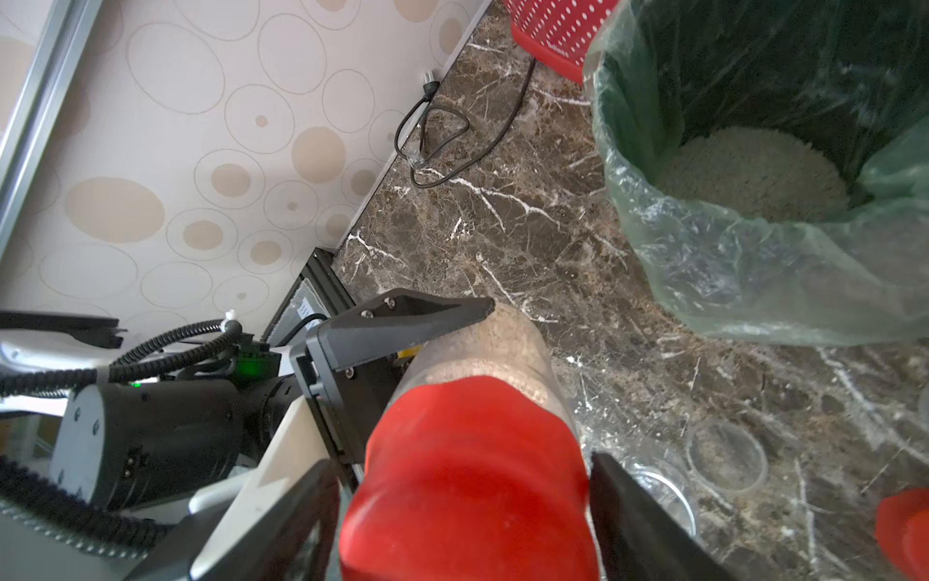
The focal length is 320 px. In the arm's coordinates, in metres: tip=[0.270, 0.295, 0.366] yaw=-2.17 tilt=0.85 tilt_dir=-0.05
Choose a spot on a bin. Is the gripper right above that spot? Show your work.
Bin: pixel (704, 282)
Where the gripper would land: (465, 474)
Offset right in the picture ≈ 0.077 m
Offset up in the picture ≈ 0.071 m
Picture right, in the arm's axes = (cos(yaw), sin(yaw)) = (cos(-2.17), sin(-2.17)) = (-0.564, -0.826)
Picture up, in the arm's axes = (-sin(yaw), cos(yaw)) = (0.826, -0.564)
Move = offset right × picture right + offset up × picture up = 0.077 × (-0.564, -0.826) + 0.071 × (0.826, -0.564) = (0.015, -0.104) m
Goal = tip + move = (0.270, 0.295) + (0.015, -0.104) = (0.285, 0.191) m
Distance to move = √(0.015² + (-0.104)²) = 0.105 m
Lined up (within 0.02 m)? 0.105 ≥ 0.02, so no
